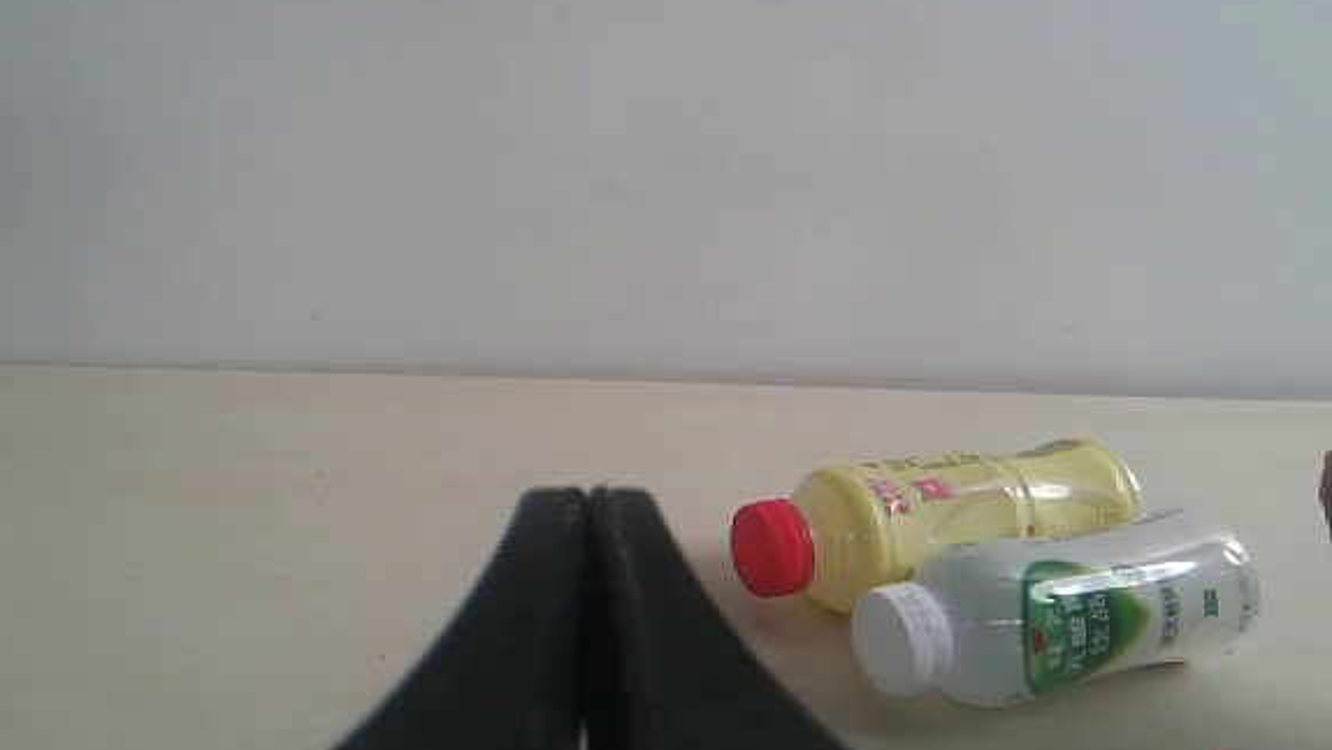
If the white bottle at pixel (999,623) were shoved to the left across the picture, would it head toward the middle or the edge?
the middle
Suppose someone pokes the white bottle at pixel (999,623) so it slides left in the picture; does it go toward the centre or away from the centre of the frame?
toward the centre
